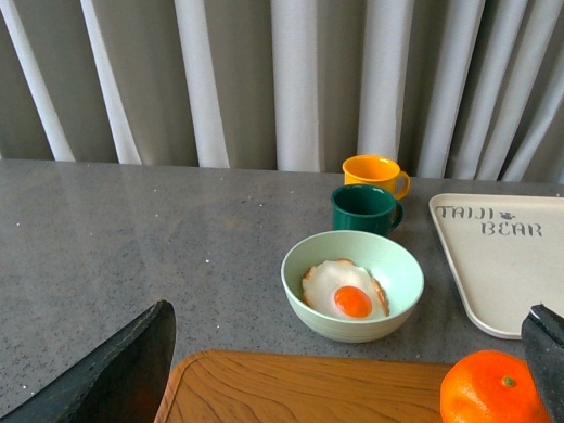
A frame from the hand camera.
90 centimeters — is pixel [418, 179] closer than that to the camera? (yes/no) Yes.
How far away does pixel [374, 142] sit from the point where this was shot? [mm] 661 millimeters.
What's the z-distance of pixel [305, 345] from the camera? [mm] 392 millimeters.
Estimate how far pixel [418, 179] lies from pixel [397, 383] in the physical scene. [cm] 40.8 centimeters.
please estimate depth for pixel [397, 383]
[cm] 33.9 centimeters.
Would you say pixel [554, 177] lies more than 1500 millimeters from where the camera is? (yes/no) No.
